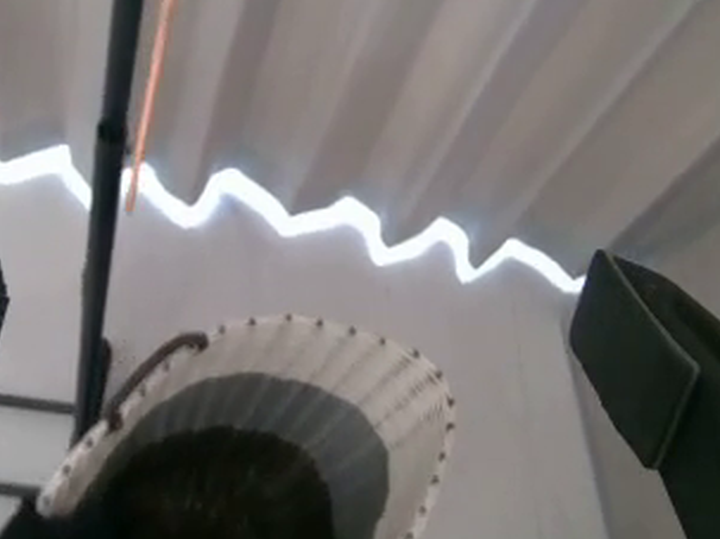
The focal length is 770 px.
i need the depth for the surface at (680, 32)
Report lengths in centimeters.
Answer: approximately 113.7cm
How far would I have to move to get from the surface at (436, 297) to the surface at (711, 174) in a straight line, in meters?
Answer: approximately 0.508m
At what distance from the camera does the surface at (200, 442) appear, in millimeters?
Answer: approximately 1082mm
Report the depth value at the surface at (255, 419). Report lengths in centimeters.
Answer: approximately 106.7cm
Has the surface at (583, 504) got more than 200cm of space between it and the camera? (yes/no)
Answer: no
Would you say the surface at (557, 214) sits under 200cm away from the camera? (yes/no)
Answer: yes
